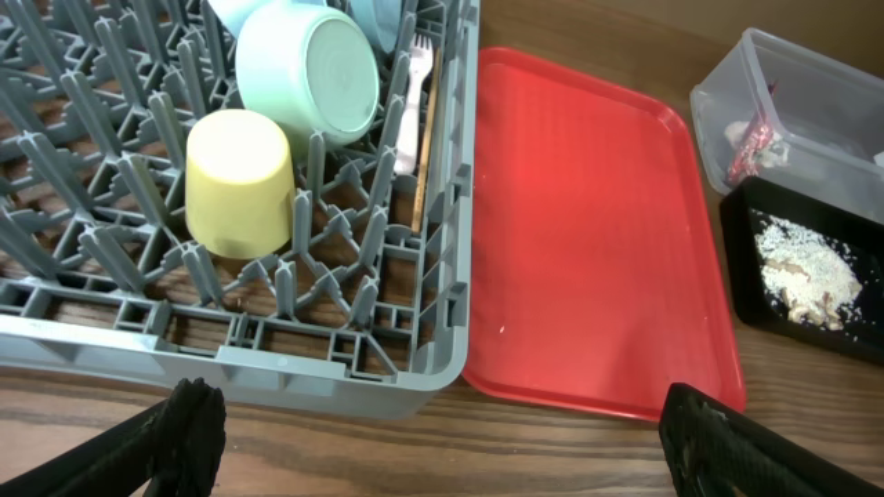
(1) To shove the black tray located at [760, 195] toward the middle of the image, which side of it do you press on, right or left?
(a) left
(b) right
Solution: b
(2) Turning the picture 90 degrees clockwise into portrait, which half would hold the yellow cup, the bottom or top?
(a) top
(b) bottom
Solution: a
